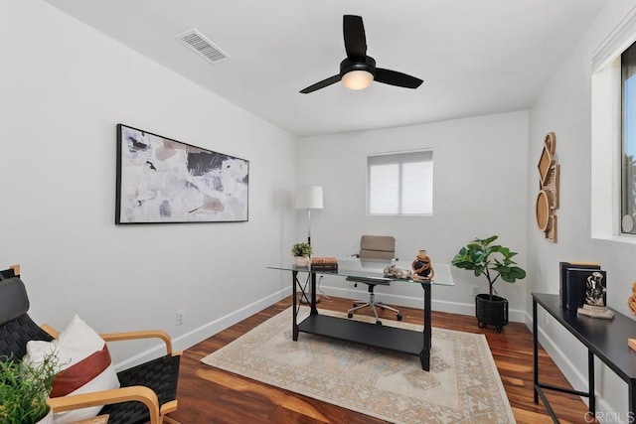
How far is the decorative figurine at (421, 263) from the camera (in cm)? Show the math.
Opposite edges: (422, 249), (422, 281)
Real size ≈ 26.2 cm
Apparent size = 281 - 249 = 32 px
Focal length ≈ 280 px
Distance from the camera = focal length * real size / apparent size = 280 * 26.2 / 32 = 229.2 cm
